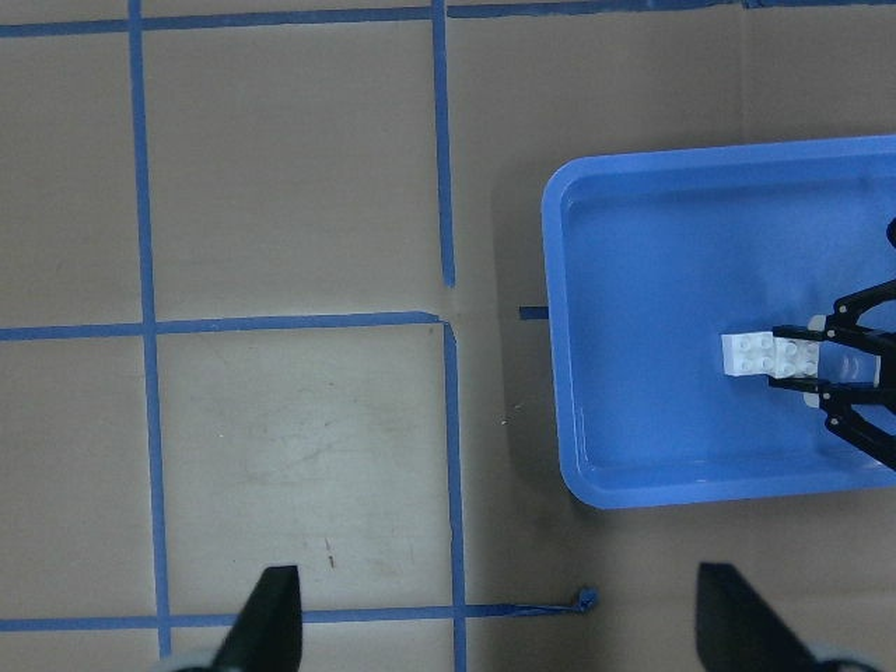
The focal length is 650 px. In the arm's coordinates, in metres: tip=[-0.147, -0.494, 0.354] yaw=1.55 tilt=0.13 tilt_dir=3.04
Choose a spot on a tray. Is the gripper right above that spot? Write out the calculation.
Tray: at (588, 475)
Spot straight below the gripper: (467, 415)
Offset right in the picture: about 0.092 m
Offset up in the picture: about -0.045 m
Picture right, in the arm's axes = (cos(yaw), sin(yaw)) = (cos(1.55), sin(1.55)) = (0.021, 1.000)
Picture up, in the arm's axes = (-sin(yaw), cos(yaw)) = (-1.000, 0.021)
Move = offset right * picture right + offset up * picture up = 0.092 * (0.021, 1.000) + (-0.045) * (-1.000, 0.021) = (0.047, 0.091) m
New position = tip + move = (-0.147, -0.494) + (0.047, 0.091) = (-0.100, -0.403) m
Length of the move = sqrt(0.047^2 + 0.091^2) = 0.102 m
Lined up (within 0.02 m)? 0.102 >= 0.02, so no
